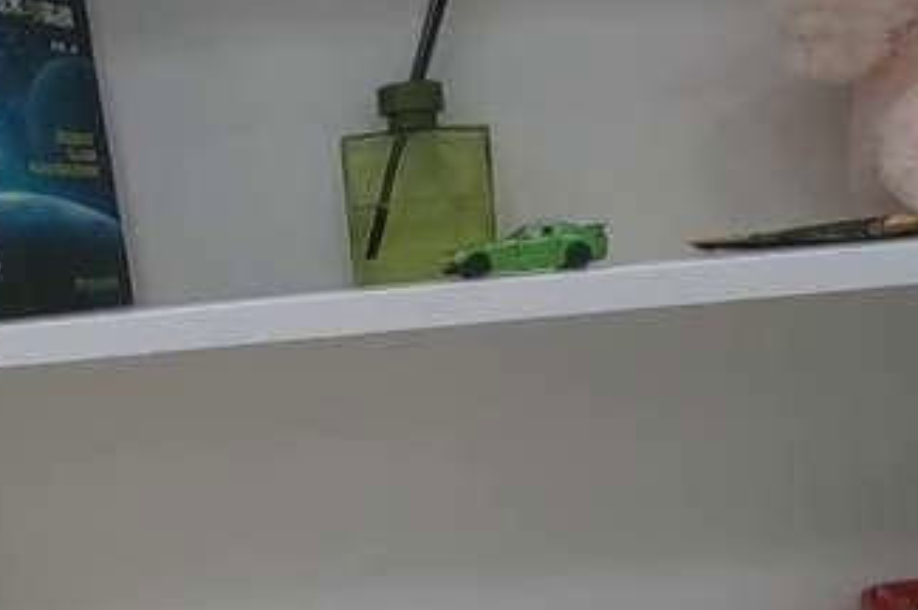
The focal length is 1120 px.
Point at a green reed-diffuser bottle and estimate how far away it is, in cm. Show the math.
Pixel: (416, 173)
Endpoints: (345, 187), (491, 174)
Apparent span = sqrt((491 - 345)^2 + (187 - 174)^2) = 147 px
Real span: about 8.7 cm
Distance from the camera = focal length * real span / apparent span = 1120 * 8.7 / 147 = 66.3 cm
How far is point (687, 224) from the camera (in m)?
0.706
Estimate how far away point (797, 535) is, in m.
0.738
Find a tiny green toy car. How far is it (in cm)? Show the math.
Pixel: (538, 244)
Endpoints: (452, 256), (606, 242)
Apparent span = sqrt((606 - 452)^2 + (256 - 242)^2) = 155 px
Real span: about 7.5 cm
Distance from the camera = focal length * real span / apparent span = 1120 * 7.5 / 155 = 54.2 cm
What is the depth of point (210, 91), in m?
0.689
